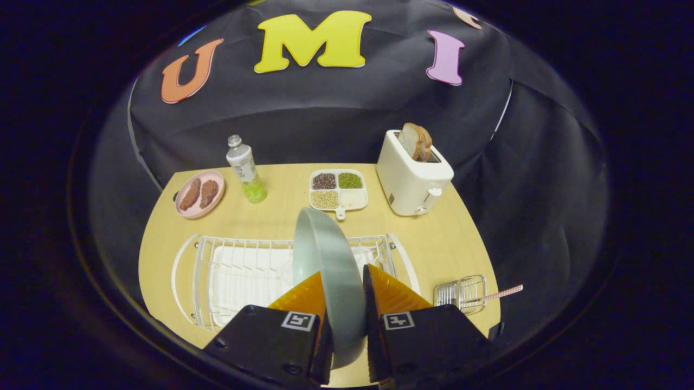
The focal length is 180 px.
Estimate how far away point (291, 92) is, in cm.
44.9
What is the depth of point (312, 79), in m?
0.426
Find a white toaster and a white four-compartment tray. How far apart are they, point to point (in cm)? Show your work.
White toaster: at (413, 176), depth ≈ 37.0 cm
White four-compartment tray: at (339, 189), depth ≈ 51.3 cm
Offset in the image plane ≈ 17.8 cm
Depth offset = 51.3 - 37.0 = 14.3 cm
Total distance = √(offset in the image plane² + depth offset²) = √(17.8² + 14.3²) = 22.8 cm
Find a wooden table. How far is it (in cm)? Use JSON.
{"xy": [261, 219], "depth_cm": 42.2}
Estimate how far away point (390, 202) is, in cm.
48.7
